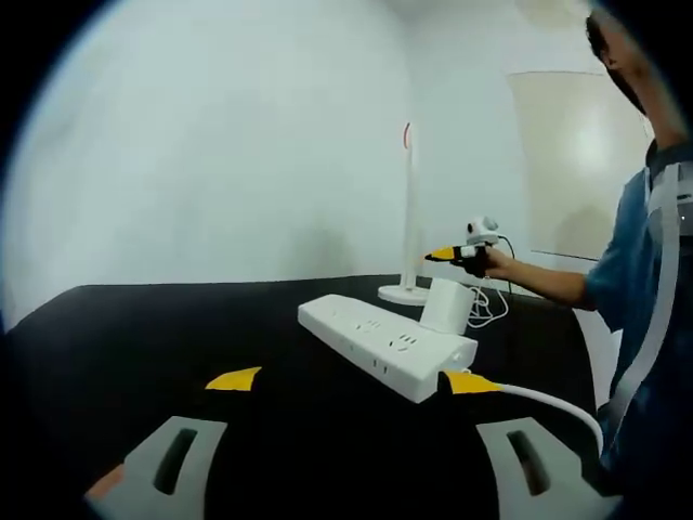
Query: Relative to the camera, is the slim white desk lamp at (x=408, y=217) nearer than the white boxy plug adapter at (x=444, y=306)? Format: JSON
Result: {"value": false}
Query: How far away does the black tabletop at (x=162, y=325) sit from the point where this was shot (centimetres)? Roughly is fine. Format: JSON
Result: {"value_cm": 21}
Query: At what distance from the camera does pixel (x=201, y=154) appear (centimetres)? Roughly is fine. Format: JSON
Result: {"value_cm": 44}
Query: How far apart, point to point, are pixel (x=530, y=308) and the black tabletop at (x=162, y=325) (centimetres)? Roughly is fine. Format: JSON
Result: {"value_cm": 72}
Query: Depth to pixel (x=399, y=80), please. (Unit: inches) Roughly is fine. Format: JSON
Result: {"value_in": 34}
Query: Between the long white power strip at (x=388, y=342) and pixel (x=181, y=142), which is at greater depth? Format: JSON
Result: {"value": "pixel (x=181, y=142)"}
